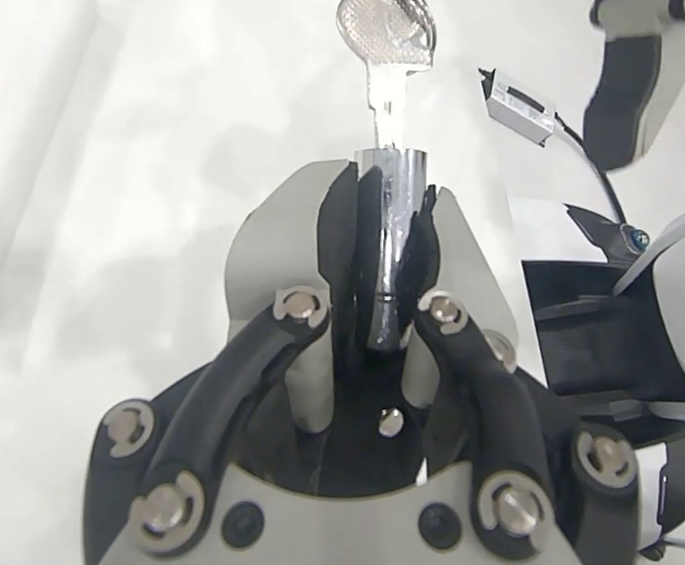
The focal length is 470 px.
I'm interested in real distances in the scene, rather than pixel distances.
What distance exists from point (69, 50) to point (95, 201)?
0.330ft

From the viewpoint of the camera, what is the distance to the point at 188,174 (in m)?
0.324

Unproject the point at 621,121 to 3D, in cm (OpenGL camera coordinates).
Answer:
(8.0, 4.5, -12.4)

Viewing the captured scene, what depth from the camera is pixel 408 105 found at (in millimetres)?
420

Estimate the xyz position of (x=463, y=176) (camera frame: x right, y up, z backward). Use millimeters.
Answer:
(113, 97, -420)

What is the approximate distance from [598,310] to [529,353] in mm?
513

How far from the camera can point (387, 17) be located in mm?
111

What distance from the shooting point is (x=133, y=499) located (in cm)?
6.9

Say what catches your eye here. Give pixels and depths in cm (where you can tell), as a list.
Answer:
- silver key (382, 18)
- lock (391, 233): 10.8 cm

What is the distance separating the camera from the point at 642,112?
0.120 m

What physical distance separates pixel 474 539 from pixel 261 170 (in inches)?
12.53

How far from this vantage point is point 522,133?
56.01 inches

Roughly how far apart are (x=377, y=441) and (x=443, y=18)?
0.501 metres

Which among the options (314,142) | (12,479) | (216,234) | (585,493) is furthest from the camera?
(314,142)

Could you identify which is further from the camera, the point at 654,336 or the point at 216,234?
the point at 654,336

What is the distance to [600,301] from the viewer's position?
810 mm

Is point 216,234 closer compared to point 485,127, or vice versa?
point 216,234

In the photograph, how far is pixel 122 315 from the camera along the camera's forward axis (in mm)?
287
